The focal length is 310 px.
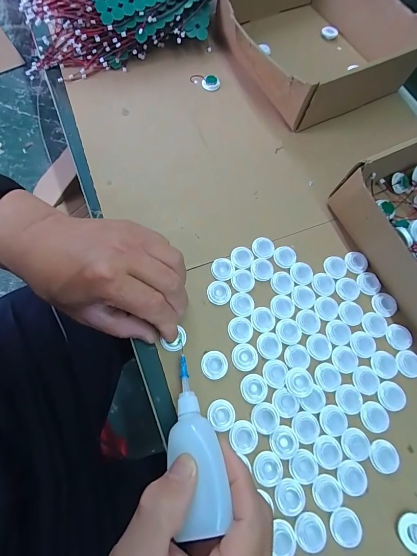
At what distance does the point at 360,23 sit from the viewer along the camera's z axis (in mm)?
385

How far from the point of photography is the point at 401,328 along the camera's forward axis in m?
0.31

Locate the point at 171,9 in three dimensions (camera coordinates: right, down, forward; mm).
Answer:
(-45, -328, 333)

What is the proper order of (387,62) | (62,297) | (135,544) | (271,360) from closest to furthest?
(135,544) < (62,297) < (271,360) < (387,62)

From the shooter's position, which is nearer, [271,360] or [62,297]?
[62,297]

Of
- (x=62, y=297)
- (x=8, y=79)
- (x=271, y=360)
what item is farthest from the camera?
(x=8, y=79)

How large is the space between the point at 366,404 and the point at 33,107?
148.5 centimetres

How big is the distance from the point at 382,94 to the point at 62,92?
16.07 inches

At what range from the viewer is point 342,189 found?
0.986 ft

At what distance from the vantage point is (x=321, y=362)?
29.3 centimetres

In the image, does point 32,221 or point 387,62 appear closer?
point 32,221

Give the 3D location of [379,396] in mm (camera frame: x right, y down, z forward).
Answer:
(147, 99, 289)

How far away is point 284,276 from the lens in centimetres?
30.9

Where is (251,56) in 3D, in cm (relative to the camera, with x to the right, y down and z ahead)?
(5.2, -26.7, 33.9)

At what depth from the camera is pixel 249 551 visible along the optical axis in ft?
0.63

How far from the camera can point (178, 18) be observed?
13.41 inches

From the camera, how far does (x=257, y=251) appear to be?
0.31 meters

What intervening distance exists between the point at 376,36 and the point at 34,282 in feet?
1.63

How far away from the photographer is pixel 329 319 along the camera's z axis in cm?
30.3

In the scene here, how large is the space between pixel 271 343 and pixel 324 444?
3.38 inches

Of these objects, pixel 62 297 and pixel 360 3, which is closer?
pixel 62 297

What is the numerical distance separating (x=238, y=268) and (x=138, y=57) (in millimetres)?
311

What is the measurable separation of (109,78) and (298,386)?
1.348 ft
